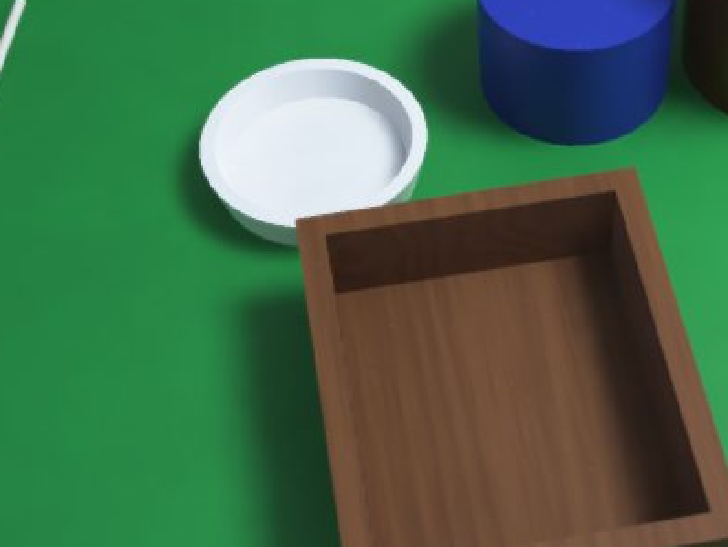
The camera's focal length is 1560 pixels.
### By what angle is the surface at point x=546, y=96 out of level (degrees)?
90 deg

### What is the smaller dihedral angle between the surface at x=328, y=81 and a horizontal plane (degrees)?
76 deg

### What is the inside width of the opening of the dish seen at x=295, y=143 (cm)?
6 cm

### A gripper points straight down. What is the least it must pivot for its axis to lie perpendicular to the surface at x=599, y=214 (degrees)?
90 deg

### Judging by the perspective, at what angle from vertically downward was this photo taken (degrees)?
38 deg

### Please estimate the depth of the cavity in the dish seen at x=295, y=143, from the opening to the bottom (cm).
1 cm

